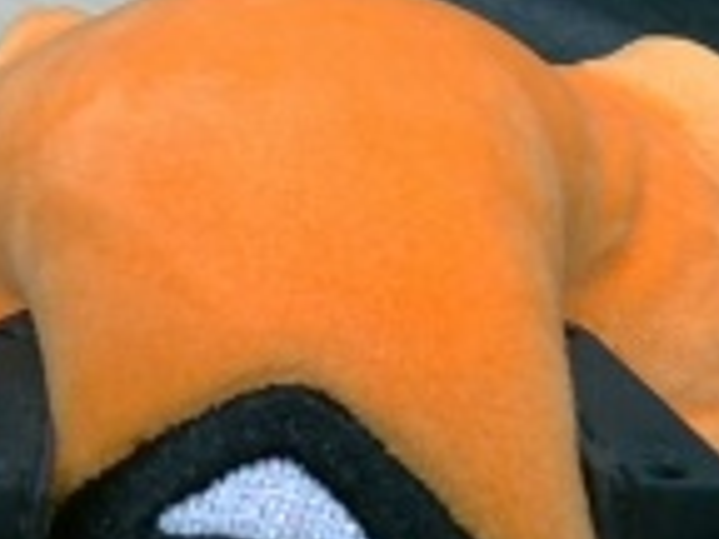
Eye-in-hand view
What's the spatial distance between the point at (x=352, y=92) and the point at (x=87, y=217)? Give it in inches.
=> approximately 0.9 in
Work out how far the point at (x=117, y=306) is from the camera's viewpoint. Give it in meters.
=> approximately 0.077 m
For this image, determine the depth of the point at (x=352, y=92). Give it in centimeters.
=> approximately 8.5 cm
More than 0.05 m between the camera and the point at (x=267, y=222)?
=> yes
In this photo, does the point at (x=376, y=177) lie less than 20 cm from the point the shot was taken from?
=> yes
